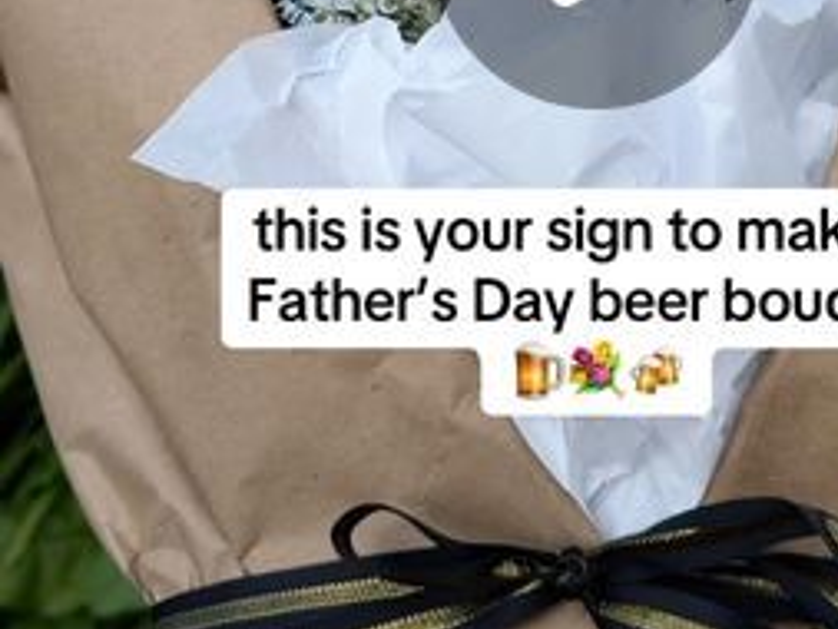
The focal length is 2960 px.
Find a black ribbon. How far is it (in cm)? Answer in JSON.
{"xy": [670, 617], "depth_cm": 101.1}
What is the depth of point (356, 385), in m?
1.018
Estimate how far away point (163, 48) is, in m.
1.056
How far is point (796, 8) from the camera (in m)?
1.019
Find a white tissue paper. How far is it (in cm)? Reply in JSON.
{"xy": [548, 144], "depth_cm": 100.4}
